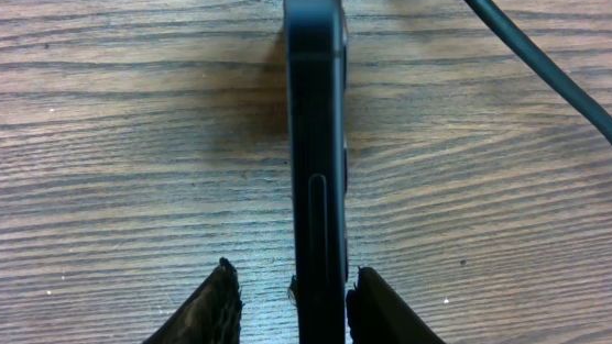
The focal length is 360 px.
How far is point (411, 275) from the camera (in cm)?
14.5
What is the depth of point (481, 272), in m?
0.146
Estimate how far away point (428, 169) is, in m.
0.133
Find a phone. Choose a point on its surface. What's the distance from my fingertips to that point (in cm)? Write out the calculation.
Where the fingertips would meet: pixel (304, 284), depth ≈ 9.5 cm
Phone: pixel (314, 15), depth ≈ 6.4 cm
Forward = object depth - fingertip depth = 6.4 - 9.5 = -3.1 cm
Right of the fingertips ≈ 0.2 cm
Down from the fingertips ≈ -6.0 cm
Straight-line distance = sqrt(forward^2 + right^2 + down^2) = sqrt((-3.1)^2 + 0.2^2 + (-6.0)^2) = 6.8 cm
